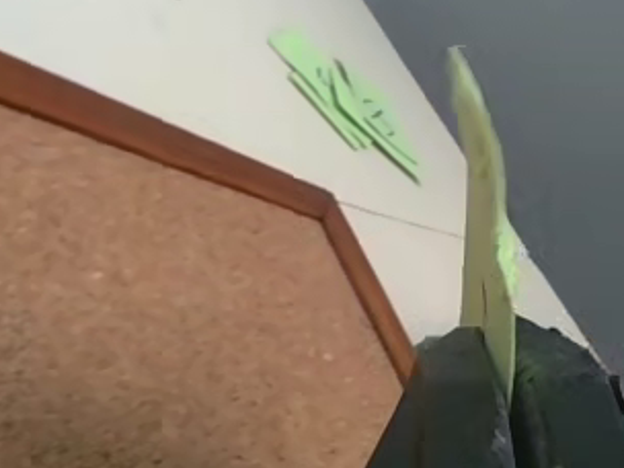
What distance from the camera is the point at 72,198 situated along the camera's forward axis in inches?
8.06

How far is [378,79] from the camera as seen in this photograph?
0.594 m

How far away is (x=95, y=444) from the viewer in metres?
0.155

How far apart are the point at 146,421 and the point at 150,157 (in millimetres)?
103

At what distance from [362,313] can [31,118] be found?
0.130m

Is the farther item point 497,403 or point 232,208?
point 232,208

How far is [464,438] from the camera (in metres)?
0.066

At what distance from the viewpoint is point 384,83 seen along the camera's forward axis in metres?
0.608

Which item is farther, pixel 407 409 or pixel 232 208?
pixel 232 208

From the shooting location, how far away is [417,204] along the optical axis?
1.552 ft

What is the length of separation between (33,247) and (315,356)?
9.1 centimetres

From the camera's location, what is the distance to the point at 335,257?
31.0 cm

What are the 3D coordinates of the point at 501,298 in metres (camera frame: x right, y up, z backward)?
(0.022, -0.008, -0.091)

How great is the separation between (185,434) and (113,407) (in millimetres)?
18

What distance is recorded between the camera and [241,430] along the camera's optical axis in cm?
19.0

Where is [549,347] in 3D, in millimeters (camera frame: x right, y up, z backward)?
(25, -12, -82)

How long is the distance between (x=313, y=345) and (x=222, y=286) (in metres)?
0.035

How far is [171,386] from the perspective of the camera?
0.182 m

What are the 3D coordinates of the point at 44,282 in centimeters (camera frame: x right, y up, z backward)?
(-5.5, -1.0, -17.6)

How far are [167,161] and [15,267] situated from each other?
8.9 cm
